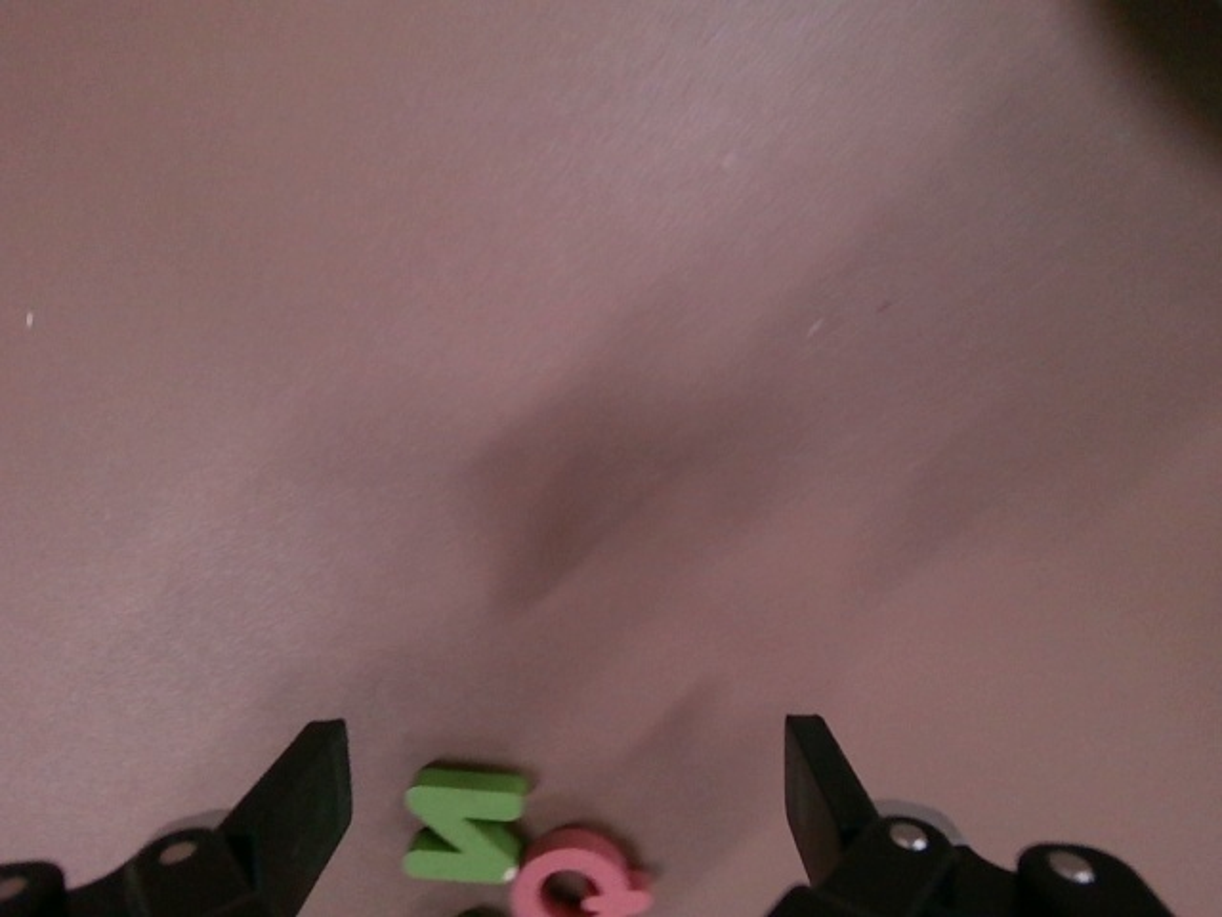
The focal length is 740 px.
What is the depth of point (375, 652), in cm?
19.9
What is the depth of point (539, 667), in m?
0.201
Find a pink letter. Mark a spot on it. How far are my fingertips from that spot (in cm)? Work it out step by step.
Where the fingertips would meet: pixel (566, 730), depth ≈ 16.4 cm
Pink letter: pixel (583, 851), depth ≈ 20.7 cm
Forward = object depth − fingertip depth = 20.7 − 16.4 = 4.3 cm
Right of the fingertips ≈ 0.2 cm
Down from the fingertips ≈ 5.0 cm
Straight-line distance = √(forward² + right² + down²) = √(4.3² + 0.2² + 5.0²) = 6.6 cm
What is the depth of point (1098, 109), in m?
0.174
